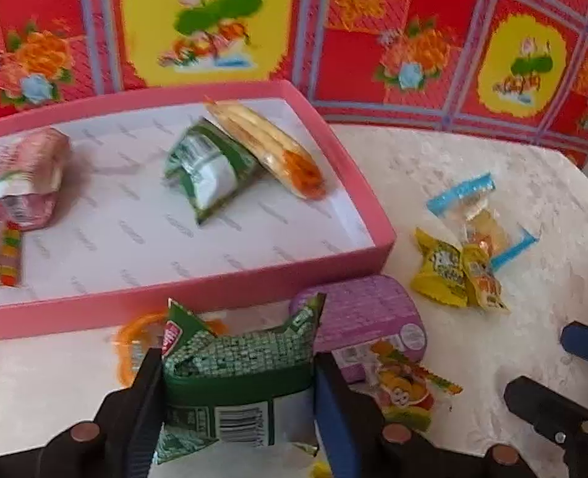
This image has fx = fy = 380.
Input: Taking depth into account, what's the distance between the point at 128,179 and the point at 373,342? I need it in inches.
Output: 6.7
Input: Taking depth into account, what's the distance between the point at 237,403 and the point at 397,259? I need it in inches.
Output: 5.4
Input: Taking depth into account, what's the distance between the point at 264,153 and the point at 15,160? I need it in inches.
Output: 5.9
